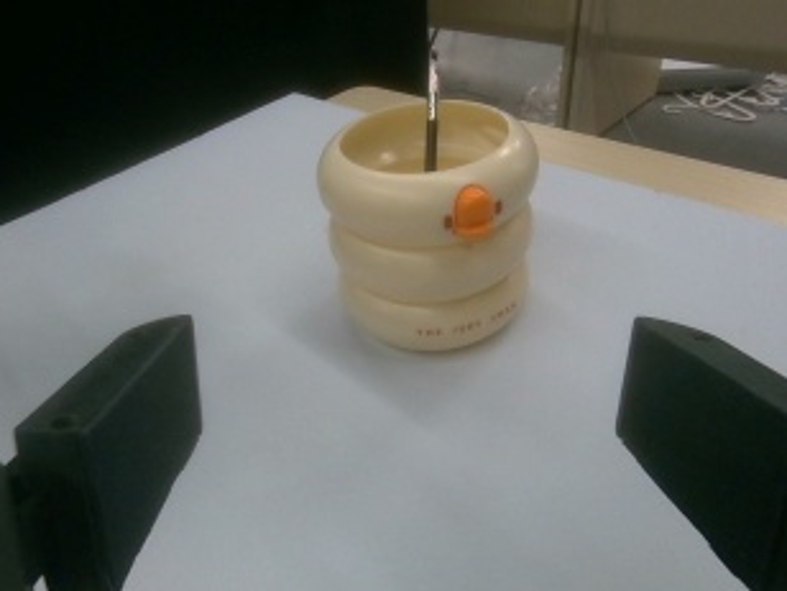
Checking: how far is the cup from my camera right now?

The camera is 0.231 m from the cup.

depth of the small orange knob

Its depth is about 0.224 m.

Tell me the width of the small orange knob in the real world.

Roughly 0.018 m.

